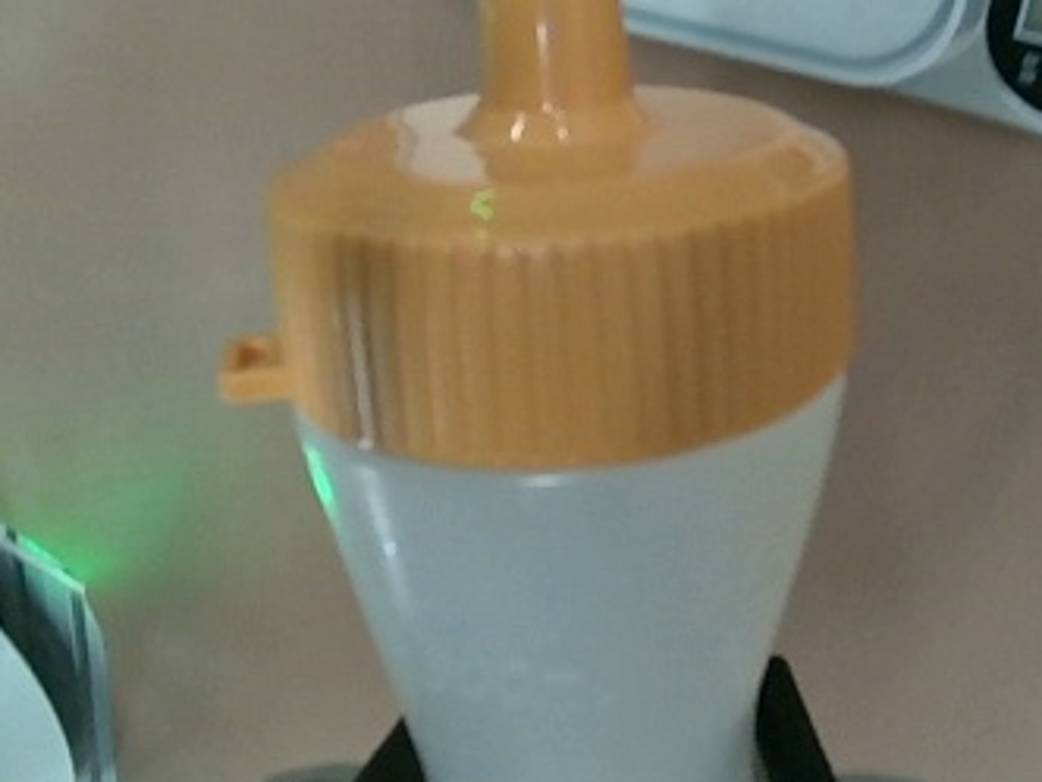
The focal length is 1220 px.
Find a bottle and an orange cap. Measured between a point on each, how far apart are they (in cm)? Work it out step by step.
Bottle: pixel (560, 350), depth ≈ 8.8 cm
Orange cap: pixel (553, 271), depth ≈ 8.6 cm
Offset in the image plane ≈ 0.6 cm
Depth offset = 8.8 - 8.6 = 0.2 cm
Straight-line distance = sqrt(offset in the image plane^2 + depth offset^2) = sqrt(0.6^2 + 0.2^2) = 0.6 cm
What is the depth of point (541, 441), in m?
0.09
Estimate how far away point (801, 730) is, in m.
0.14
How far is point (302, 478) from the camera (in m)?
0.42
